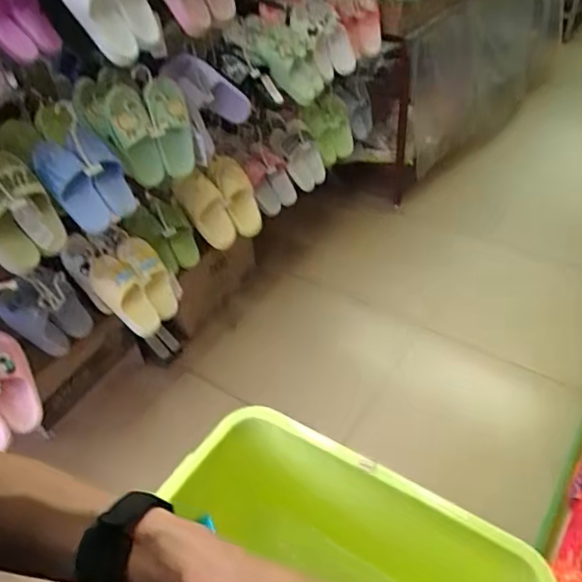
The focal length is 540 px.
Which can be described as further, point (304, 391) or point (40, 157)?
point (304, 391)

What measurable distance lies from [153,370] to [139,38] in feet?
3.41

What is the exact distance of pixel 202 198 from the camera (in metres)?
1.61

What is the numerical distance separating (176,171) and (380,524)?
3.003 feet

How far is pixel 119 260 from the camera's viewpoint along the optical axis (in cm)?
141.0

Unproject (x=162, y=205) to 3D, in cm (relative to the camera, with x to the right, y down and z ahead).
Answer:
(-36.0, -24.0, 151.9)

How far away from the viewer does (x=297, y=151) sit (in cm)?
176.9

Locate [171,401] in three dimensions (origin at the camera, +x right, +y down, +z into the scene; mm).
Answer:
(-399, 368, 1804)

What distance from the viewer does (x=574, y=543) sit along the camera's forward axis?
111.5cm

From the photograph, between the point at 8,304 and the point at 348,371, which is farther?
the point at 348,371

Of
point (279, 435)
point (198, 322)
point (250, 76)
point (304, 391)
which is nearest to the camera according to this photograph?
point (279, 435)

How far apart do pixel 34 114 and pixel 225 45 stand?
52.5 centimetres

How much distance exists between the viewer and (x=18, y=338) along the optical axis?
4.251 feet

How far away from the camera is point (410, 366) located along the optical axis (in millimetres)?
2087

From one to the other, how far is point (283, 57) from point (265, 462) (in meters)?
1.14

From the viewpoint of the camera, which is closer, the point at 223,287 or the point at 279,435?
the point at 279,435

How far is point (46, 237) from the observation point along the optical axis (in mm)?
1163

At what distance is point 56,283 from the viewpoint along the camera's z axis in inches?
53.26

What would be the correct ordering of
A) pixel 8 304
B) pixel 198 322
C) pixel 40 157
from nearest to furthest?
pixel 40 157 → pixel 8 304 → pixel 198 322

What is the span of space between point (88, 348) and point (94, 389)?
13.0 centimetres

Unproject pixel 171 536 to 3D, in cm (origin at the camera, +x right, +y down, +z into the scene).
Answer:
(-6.4, 13.2, 29.2)

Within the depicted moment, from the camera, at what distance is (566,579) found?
3.174ft

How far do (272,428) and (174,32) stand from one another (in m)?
0.94
